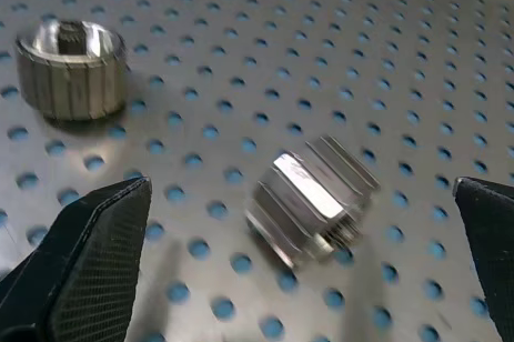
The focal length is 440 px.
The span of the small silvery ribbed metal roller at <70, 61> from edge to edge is 3.7 cm.
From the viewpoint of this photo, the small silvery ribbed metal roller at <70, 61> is 14.7 cm away.
